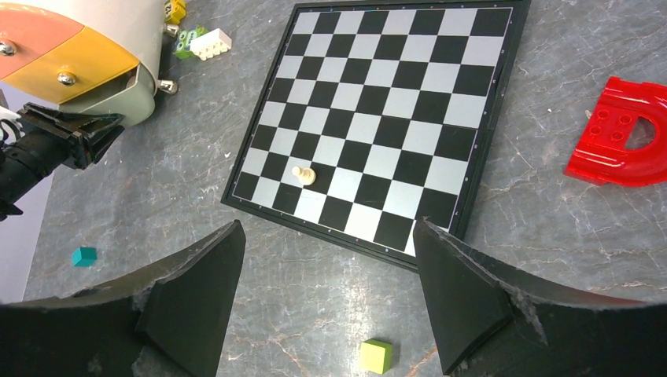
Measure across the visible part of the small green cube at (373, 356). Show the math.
Physical size ≈ 2.9 cm
Edge pixels: (360, 355), (390, 358)
Apparent size = sqrt((390 - 360)^2 + (358 - 355)^2) = 30 px
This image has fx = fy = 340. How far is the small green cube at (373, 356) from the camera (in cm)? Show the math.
Distance = focal length * physical size / apparent size = 340 * 2.9 / 30 = 32.9 cm
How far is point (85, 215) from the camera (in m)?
0.645
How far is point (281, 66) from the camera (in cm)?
48.7
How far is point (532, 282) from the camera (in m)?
0.081
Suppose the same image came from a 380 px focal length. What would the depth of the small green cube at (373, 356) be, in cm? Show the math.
Distance = focal length * physical size / apparent size = 380 * 2.9 / 30 = 36.7 cm
